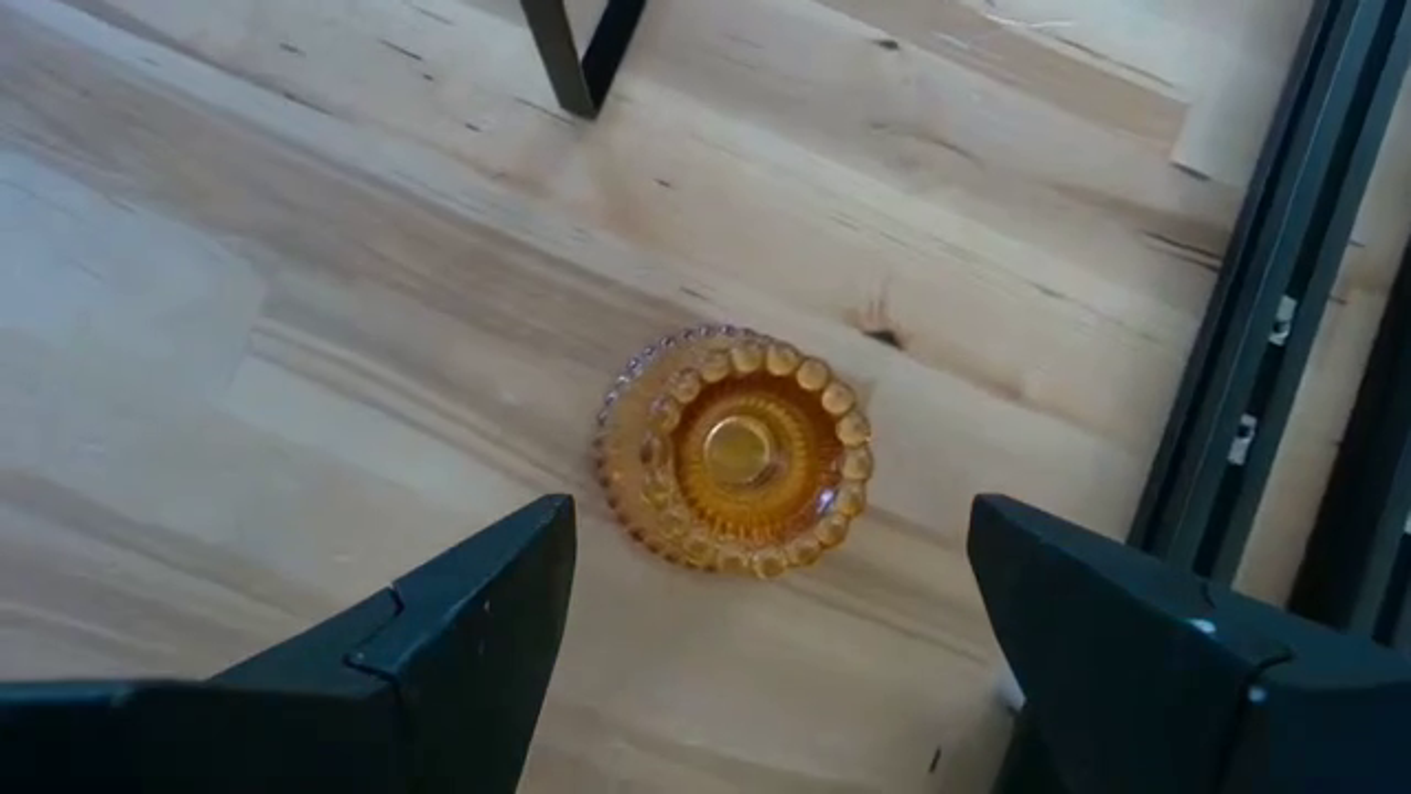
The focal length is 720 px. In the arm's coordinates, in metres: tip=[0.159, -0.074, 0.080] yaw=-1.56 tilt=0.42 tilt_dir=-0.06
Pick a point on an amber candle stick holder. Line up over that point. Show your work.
Amber candle stick holder: pixel (733, 444)
Going straight down, the gripper lands at: (745, 485)
Gap right in the picture ≈ -0.004 m
Gap up in the picture ≈ 0.012 m
Picture right, in the arm's axes = (cos(yaw), sin(yaw)) = (cos(-1.56), sin(-1.56)) = (0.011, -1.000)
Picture up, in the arm's axes = (-sin(yaw), cos(yaw)) = (1.000, 0.011)
Move = gap right × picture right + gap up × picture up = -0.004 × (0.011, -1.000) + 0.012 × (1.000, 0.011) = (0.012, 0.004) m
Goal = tip + move = (0.159, -0.074) + (0.012, 0.004) = (0.171, -0.070) m
Length of the move = √(0.012² + 0.004²) = 0.013 m
Lined up to begin with (within 0.02 m)? 0.013 < 0.02, so yes
